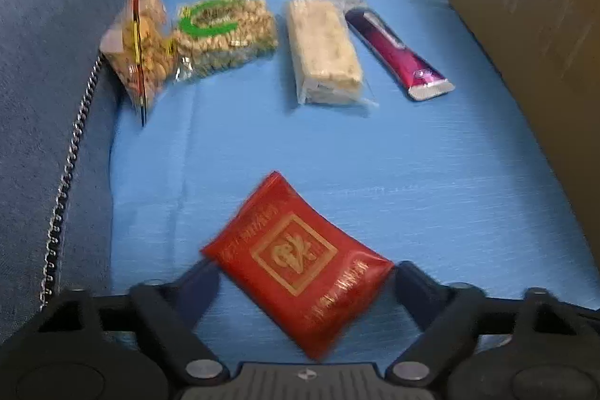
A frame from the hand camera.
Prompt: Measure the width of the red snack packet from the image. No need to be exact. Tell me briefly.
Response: The red snack packet is approximately 5 cm in width.

